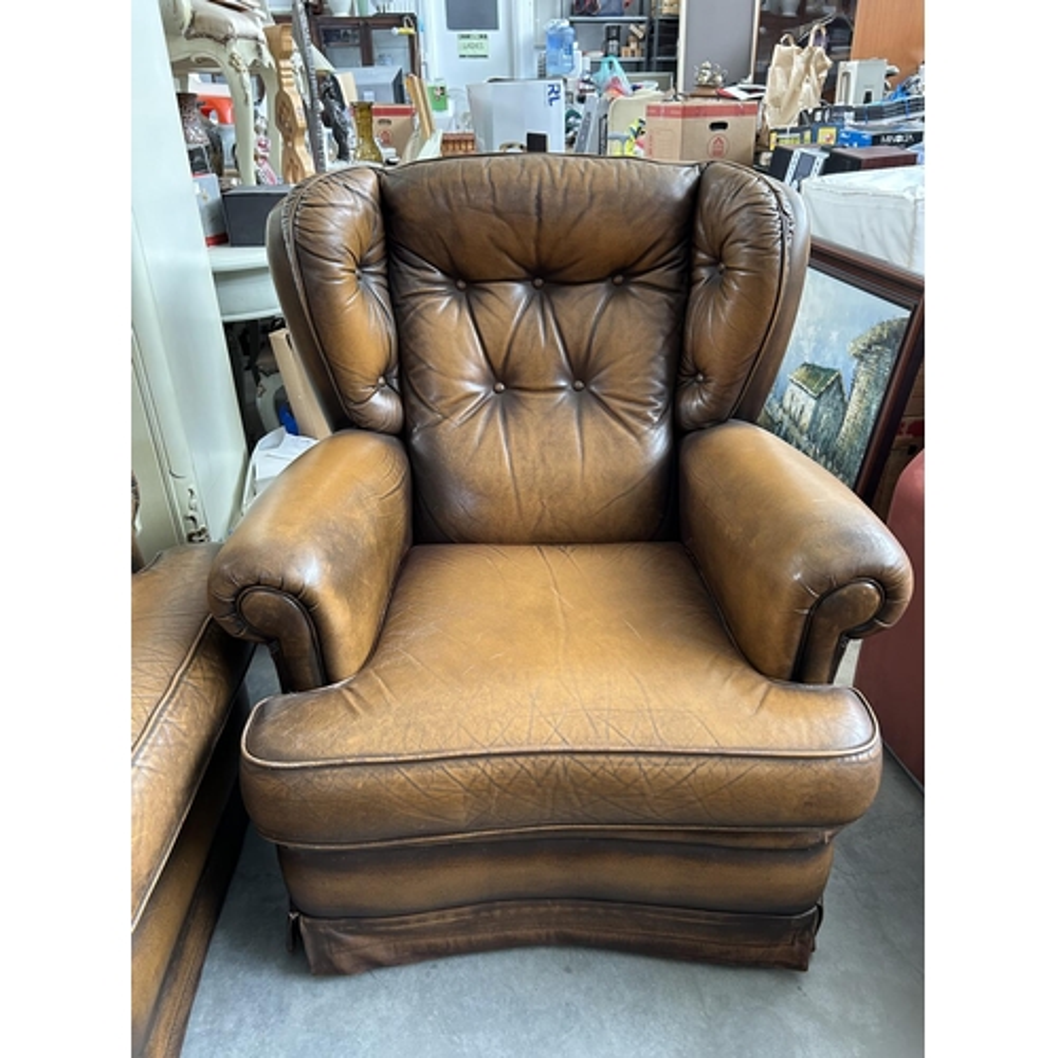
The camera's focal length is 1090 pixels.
The brown leather sofa at column 553, row 574 measures 0.9 m across.
The brown leather sofa at column 553, row 574 lies at roughly 1.3 m from the camera.
Along the camera's viewing axis, the chair seat cushion at column 555, row 709 is 1.2 m out.
Judging from the image, the chair seat cushion at column 555, row 709 is about 0.7 m long.
